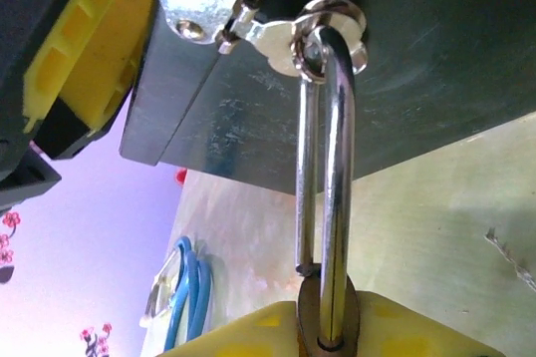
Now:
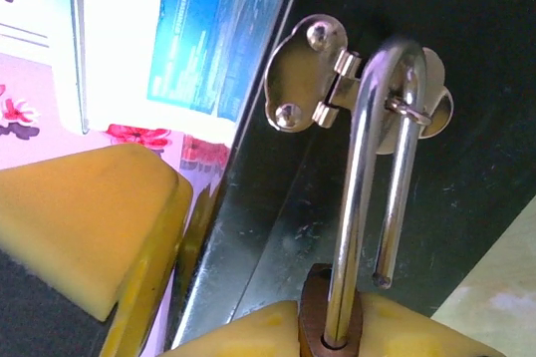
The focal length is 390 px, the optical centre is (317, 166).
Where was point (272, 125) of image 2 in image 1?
moved
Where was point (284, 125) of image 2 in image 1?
moved
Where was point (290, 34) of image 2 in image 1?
moved
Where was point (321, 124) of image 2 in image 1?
moved
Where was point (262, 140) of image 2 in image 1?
moved
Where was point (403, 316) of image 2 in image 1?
on the gripper
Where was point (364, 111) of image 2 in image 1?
moved
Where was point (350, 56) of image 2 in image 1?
moved
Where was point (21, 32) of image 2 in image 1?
out of view
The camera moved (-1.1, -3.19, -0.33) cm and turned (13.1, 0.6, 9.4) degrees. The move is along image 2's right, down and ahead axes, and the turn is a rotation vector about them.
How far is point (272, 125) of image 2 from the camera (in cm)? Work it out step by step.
In image 1: it moved, so can't triangulate
Depth ≈ 8.0 cm
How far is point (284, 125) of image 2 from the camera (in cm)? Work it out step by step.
In image 1: it moved, so can't triangulate
Depth ≈ 8.0 cm
